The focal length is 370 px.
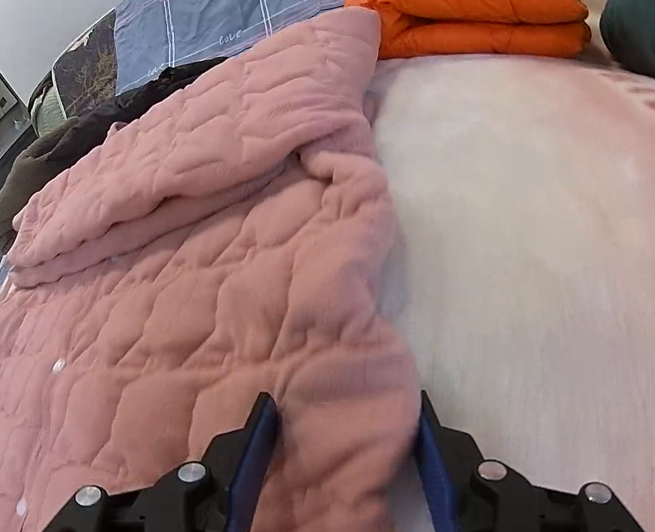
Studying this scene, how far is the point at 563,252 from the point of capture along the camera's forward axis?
122 mm

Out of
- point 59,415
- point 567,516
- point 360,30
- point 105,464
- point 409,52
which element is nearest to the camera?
point 567,516

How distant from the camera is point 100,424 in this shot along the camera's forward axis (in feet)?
0.493

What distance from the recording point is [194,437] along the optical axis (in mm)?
124

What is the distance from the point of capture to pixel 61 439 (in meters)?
0.156

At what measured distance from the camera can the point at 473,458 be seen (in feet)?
0.255

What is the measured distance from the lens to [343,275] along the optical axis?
12.5cm

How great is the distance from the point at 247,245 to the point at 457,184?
4.08 inches

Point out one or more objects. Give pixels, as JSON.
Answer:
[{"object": "folded orange jacket", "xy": [474, 3]}]

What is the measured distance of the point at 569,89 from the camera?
0.611ft

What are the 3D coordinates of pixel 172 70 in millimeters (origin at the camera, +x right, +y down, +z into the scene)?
(-213, -275, 433)

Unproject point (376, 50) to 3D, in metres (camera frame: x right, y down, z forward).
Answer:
(0.035, -0.167, 0.250)

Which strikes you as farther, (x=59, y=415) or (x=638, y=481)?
(x=59, y=415)

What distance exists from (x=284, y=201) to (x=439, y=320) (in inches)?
3.82

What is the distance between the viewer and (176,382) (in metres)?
0.147

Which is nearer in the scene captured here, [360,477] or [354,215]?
[360,477]

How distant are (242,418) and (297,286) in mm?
51

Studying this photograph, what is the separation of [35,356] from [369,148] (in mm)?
294
